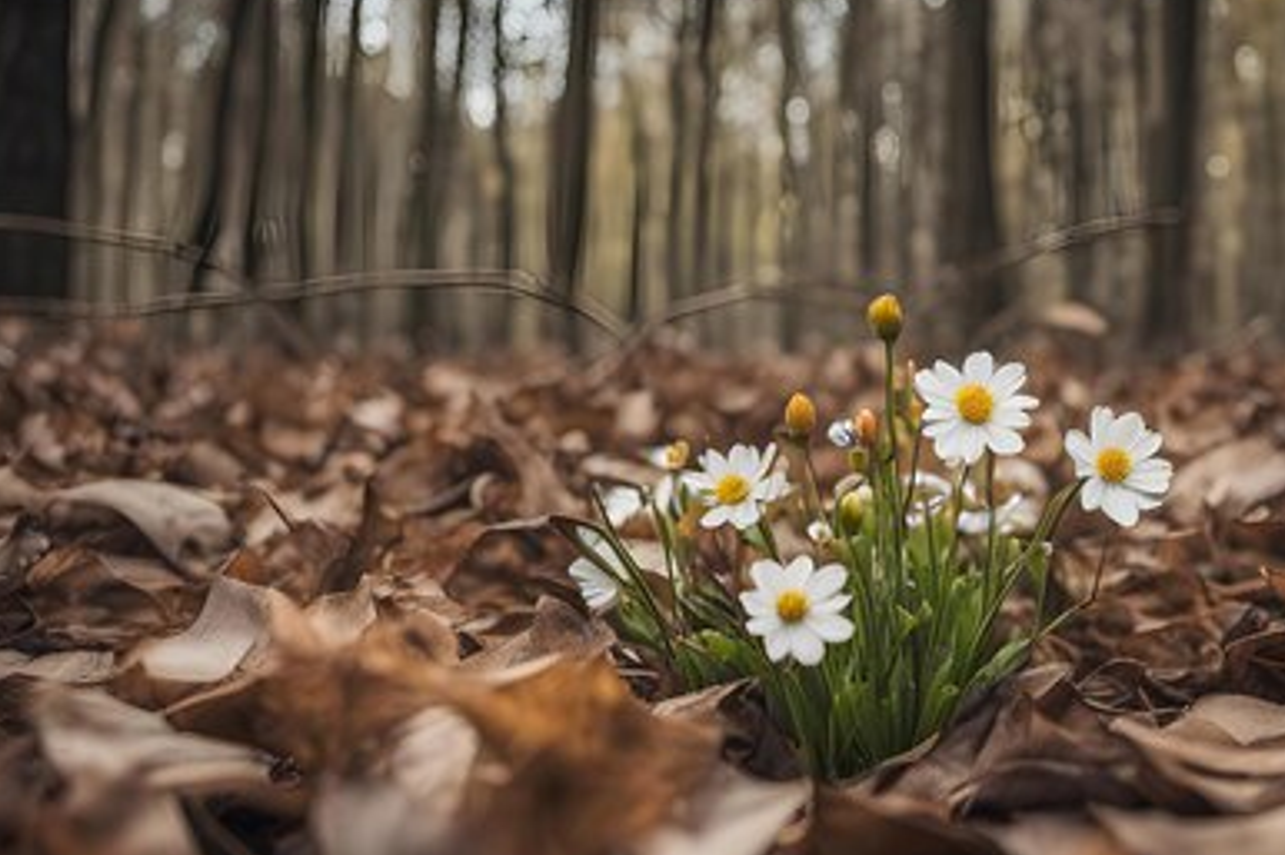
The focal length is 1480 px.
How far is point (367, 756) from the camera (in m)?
0.402
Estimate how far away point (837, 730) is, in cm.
44.4
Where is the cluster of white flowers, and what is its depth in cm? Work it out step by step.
Location: (957, 440)
Opposite edges: (577, 580), (1156, 434)
Size in the image = √((1156 − 577)² + (580 − 434)²) = 597 px
Real size ≈ 18.1 cm
Distance = focal length × real size / size in the image = 1480 × 18.1 / 597 = 44.9 cm
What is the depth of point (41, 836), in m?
0.352
